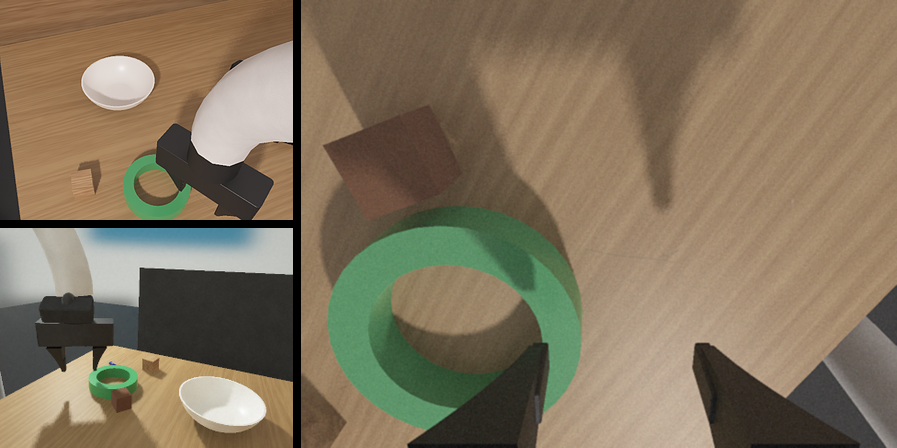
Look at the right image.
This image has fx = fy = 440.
How do I reposition the tool tip sideways and up or down so it's aimed at the roll of tape seen at (x=454, y=243)? Answer: left: 6.7 centimeters / up: 4.0 centimeters
Looking at the image, how far left or right of the fingertips is the block seen at (x=395, y=162)? Answer: left: 8.2 centimeters
How much more forward travel do the fingers need to be level with the block seen at (x=395, y=162)? Answer: ~1.3 centimeters
Forward gap along the gripper's pointing direction between gripper tips and the roll of tape seen at (x=454, y=243)? Answer: ~2.0 centimeters
Which direction, up or down in its own view, must the hand go to point right at the block seen at (x=395, y=162)? Answer: up
